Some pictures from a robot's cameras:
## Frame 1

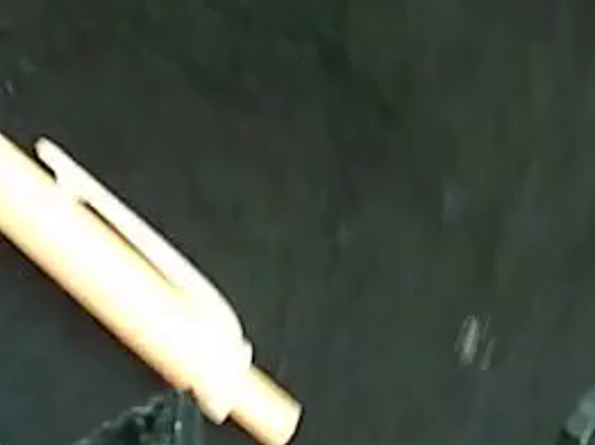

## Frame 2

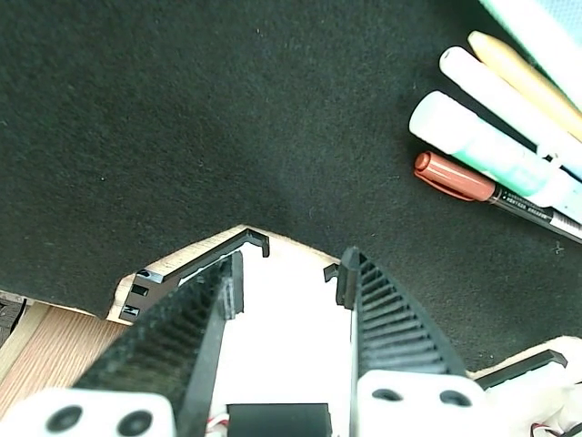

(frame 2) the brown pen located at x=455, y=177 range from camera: 19.4 cm.
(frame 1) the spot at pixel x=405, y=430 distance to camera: 18.0 cm.
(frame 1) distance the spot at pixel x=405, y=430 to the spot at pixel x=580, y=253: 4.4 cm.
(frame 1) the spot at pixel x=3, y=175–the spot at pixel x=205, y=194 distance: 3.4 cm.
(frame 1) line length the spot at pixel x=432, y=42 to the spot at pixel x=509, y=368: 5.9 cm.
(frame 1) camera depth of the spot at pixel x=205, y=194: 17.7 cm.
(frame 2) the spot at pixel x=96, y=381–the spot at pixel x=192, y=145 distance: 13.8 cm.
